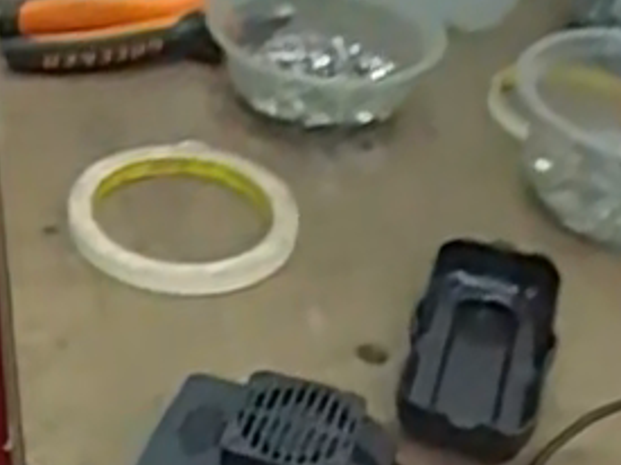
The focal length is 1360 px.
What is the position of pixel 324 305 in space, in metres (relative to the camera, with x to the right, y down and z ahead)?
(0.005, 0.030, 0.548)

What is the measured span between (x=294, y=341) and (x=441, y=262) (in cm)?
7.5

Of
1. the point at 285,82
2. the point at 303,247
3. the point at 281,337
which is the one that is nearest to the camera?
the point at 281,337

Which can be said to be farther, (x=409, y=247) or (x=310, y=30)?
(x=310, y=30)

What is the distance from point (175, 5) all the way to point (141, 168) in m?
0.126

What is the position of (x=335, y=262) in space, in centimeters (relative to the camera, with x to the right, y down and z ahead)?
(1.0, 1.3, 57.2)

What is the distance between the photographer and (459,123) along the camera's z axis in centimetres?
67.7

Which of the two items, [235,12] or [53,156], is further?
[235,12]

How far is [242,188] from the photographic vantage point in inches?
23.88

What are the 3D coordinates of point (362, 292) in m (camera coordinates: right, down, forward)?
(0.021, 0.025, 0.557)

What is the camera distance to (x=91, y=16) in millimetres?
665

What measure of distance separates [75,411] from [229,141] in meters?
0.205

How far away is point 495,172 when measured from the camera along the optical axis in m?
0.652

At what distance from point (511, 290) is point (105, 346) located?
167mm

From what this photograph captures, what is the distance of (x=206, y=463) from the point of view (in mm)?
430

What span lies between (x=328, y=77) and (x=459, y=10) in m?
0.125

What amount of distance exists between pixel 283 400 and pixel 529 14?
373 millimetres

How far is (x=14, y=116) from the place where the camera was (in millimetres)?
641

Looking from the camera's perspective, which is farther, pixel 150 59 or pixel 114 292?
pixel 150 59

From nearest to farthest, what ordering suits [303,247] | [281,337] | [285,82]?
[281,337] < [303,247] < [285,82]

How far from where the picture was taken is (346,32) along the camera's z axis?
70.0 cm

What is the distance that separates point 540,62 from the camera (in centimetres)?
61.0

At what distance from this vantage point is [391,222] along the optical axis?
0.598 meters
